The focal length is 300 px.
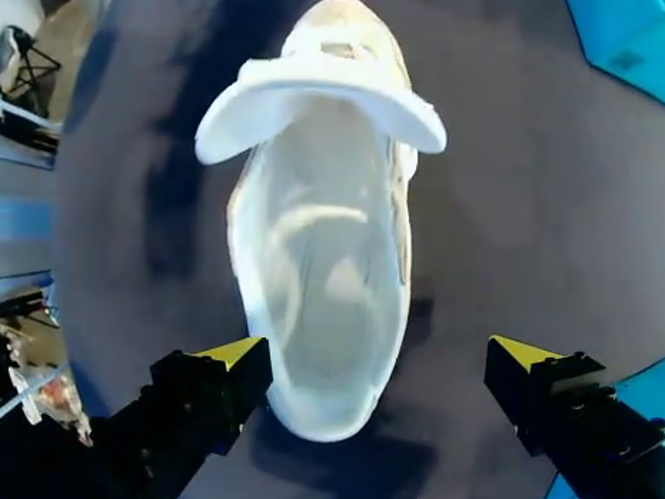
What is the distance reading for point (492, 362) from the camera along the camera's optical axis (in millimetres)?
100

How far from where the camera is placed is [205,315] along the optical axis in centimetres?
24.0

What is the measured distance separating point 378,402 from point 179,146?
283mm

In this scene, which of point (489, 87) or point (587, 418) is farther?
point (489, 87)

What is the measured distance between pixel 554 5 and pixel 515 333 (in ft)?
1.314

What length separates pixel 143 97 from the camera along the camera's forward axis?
23.2cm

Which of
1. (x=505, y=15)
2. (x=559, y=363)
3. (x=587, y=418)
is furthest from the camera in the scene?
(x=505, y=15)

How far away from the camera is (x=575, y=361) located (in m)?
0.064

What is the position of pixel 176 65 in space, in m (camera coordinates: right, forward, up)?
(-0.163, 0.229, 0.175)

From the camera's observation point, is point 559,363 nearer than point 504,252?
Yes

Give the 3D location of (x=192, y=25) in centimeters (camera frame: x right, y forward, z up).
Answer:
(-16.0, 22.5, 22.7)

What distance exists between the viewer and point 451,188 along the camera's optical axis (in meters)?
0.225

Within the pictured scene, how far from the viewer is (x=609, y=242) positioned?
0.715 feet

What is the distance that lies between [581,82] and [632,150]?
4.35 inches

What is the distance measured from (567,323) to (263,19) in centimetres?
42.4

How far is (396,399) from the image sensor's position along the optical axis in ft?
0.779

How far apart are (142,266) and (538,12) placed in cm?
50.4

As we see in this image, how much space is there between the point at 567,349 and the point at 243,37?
446 millimetres

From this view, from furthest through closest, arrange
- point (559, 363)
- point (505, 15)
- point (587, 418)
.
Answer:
point (505, 15) → point (559, 363) → point (587, 418)

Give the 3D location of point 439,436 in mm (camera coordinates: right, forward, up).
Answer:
(95, 238, -185)

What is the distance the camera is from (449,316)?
0.757 feet

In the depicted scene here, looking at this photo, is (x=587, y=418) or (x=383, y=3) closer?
(x=587, y=418)

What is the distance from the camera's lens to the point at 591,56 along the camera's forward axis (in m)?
0.194
